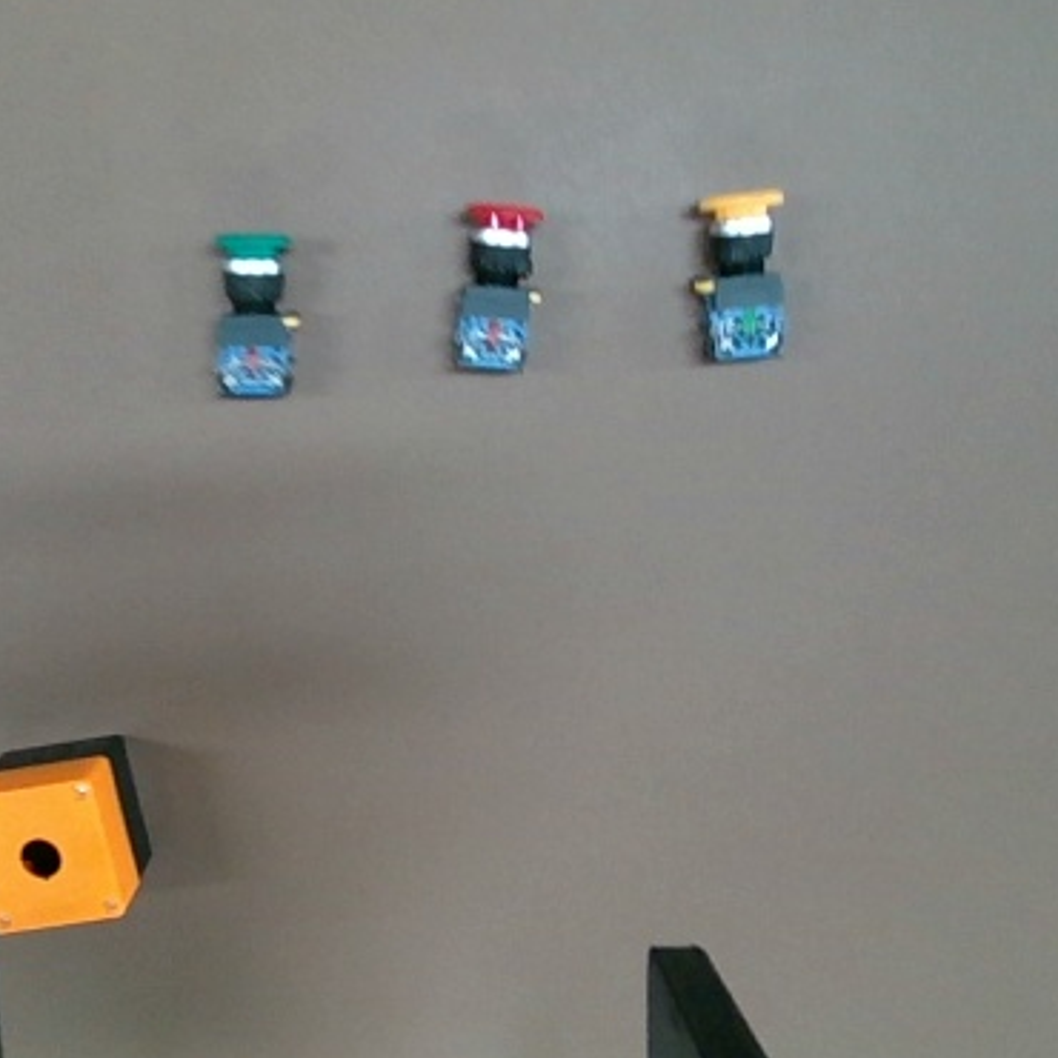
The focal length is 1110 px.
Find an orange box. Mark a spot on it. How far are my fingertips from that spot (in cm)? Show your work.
Where the fingertips would meet: pixel (323, 970), depth ≈ 16.4 cm
Orange box: pixel (55, 833), depth ≈ 56.6 cm
Ahead = object depth - fingertip depth = 56.6 - 16.4 = 40.2 cm
Right of the fingertips ≈ -16.4 cm
Down from the fingertips ≈ 7.7 cm
Distance = sqrt(ahead^2 + right^2 + down^2) = sqrt(40.2^2 + (-16.4)^2 + 7.7^2) = 44.1 cm
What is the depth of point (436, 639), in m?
0.60
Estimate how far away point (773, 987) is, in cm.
64.4
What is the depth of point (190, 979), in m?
0.65
